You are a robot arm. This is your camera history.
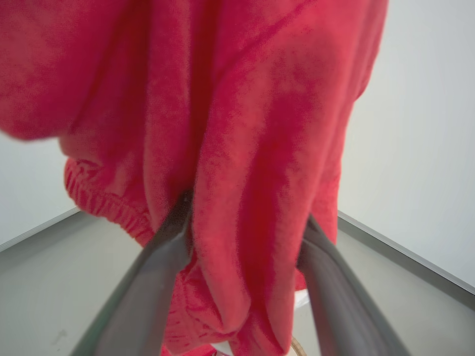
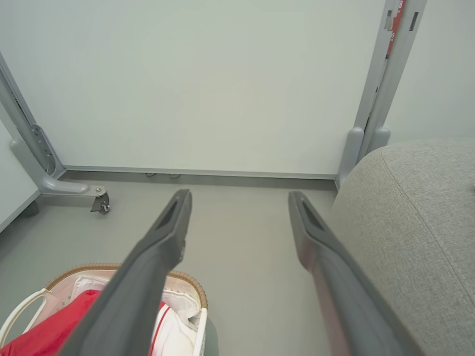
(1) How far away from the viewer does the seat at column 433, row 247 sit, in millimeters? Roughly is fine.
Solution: The camera is 253 mm from the seat at column 433, row 247.
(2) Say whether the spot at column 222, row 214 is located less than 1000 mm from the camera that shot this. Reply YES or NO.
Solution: YES
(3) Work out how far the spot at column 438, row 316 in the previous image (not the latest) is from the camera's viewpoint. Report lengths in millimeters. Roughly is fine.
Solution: I'd say 572 mm.
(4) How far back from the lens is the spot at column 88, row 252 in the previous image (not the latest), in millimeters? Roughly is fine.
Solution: I'd estimate 586 mm.
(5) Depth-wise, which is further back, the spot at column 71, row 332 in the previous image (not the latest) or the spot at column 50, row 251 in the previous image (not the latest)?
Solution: The spot at column 50, row 251 in the previous image (not the latest) is more distant.
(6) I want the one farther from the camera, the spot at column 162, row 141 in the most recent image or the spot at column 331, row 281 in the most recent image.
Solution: Looks like the spot at column 162, row 141 in the most recent image.
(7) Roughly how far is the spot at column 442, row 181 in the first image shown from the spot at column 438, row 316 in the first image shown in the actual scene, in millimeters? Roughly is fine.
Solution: It's about 332 mm.
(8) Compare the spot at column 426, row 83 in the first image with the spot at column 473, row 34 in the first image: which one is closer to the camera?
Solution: I'd say the spot at column 473, row 34 in the first image.
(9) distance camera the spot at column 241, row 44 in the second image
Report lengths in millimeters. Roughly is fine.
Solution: It's about 562 mm away.
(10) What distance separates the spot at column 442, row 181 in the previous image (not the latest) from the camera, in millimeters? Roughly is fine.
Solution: Somewhere near 504 mm.
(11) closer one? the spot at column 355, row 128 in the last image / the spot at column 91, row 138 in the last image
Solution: Pretty sure it's the spot at column 355, row 128 in the last image.
